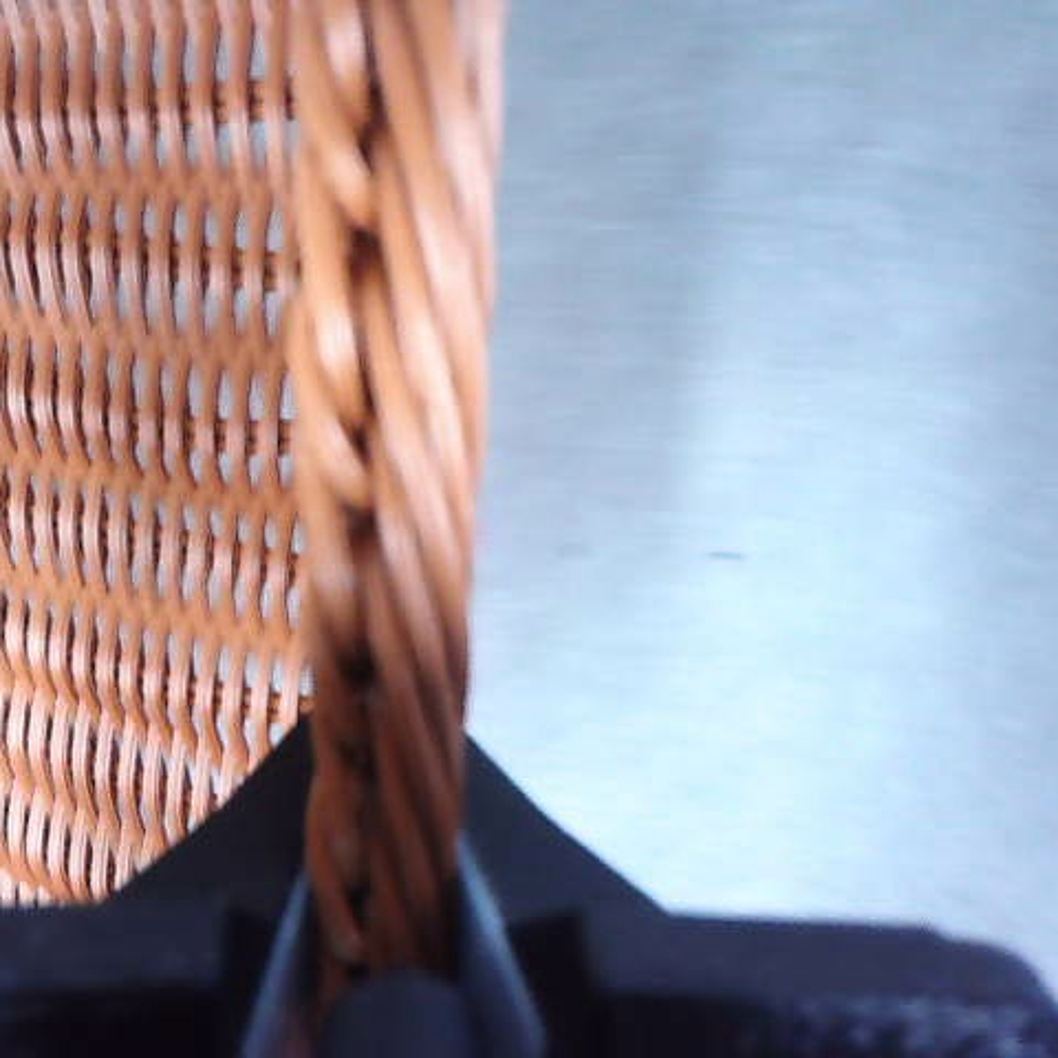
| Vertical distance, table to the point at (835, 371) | 0.0 cm |
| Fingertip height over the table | 21.9 cm |
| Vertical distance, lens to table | 35.1 cm |
